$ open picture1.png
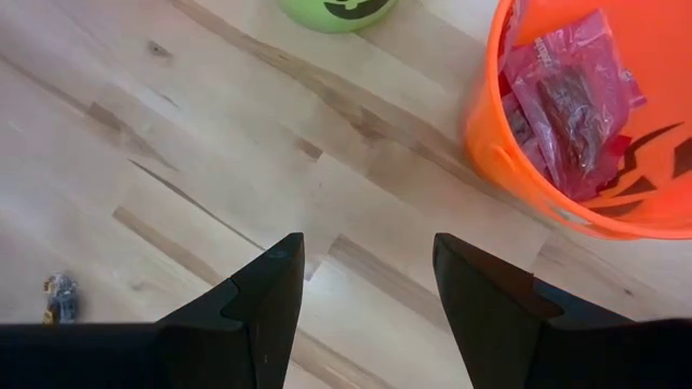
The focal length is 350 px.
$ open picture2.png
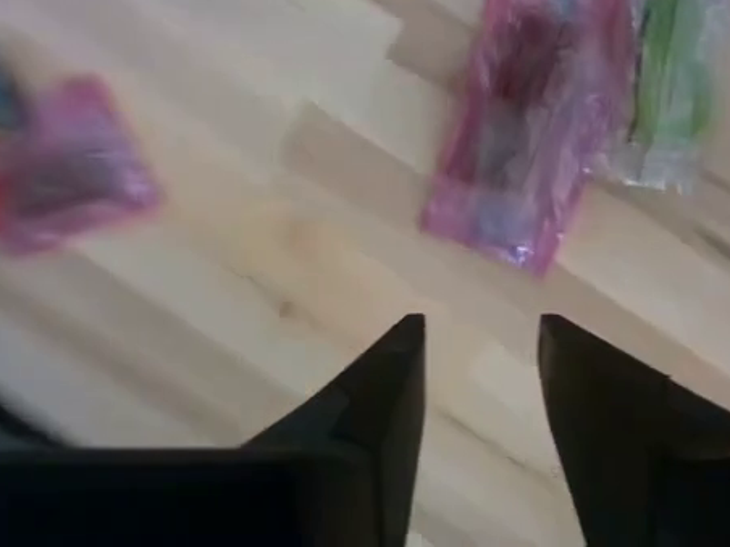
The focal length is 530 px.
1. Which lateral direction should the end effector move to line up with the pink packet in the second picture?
left
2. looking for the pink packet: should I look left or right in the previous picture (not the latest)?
right
